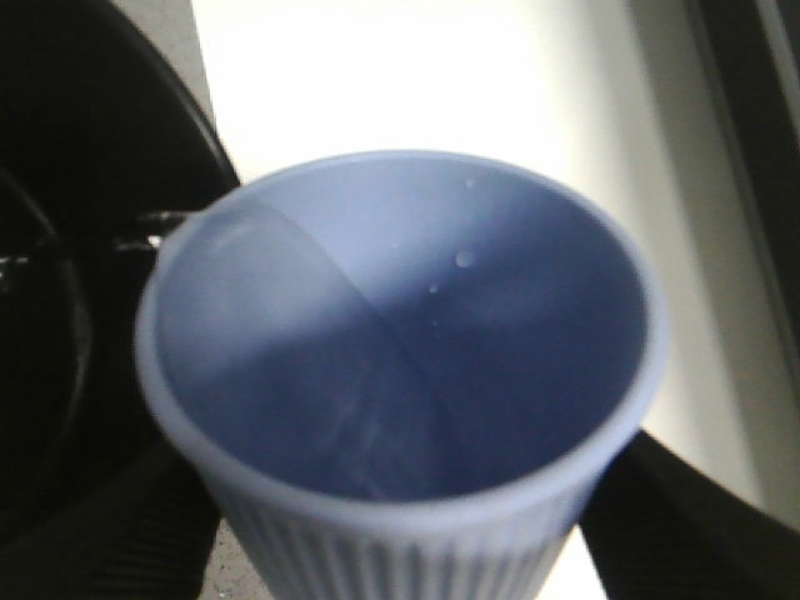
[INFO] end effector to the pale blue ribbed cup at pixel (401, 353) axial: 3.2 cm
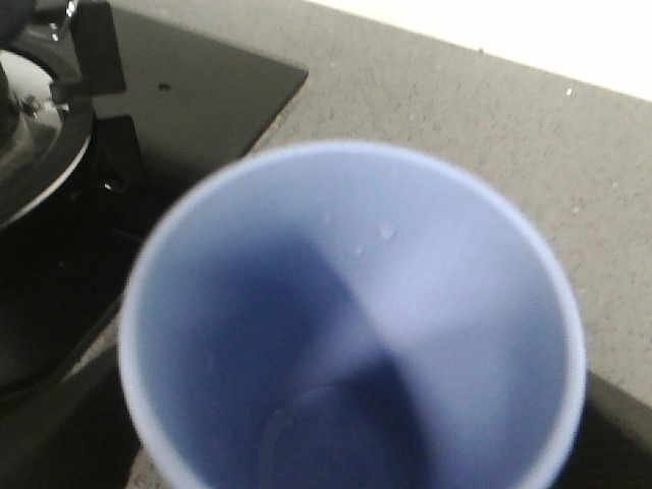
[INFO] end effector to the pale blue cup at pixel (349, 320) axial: 1.9 cm
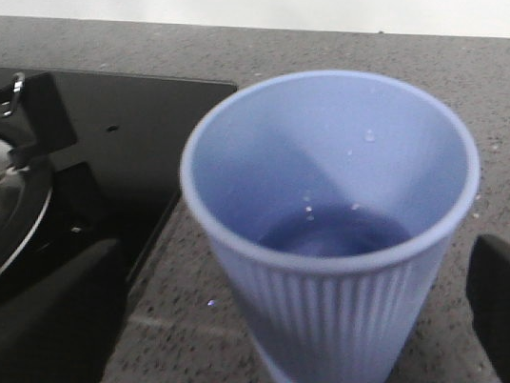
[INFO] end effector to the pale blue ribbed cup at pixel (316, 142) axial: 5.0 cm
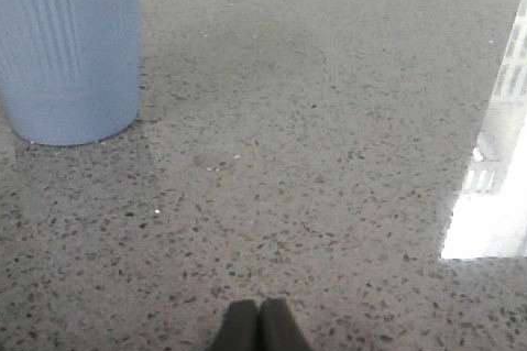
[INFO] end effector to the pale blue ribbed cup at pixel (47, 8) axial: 10.1 cm
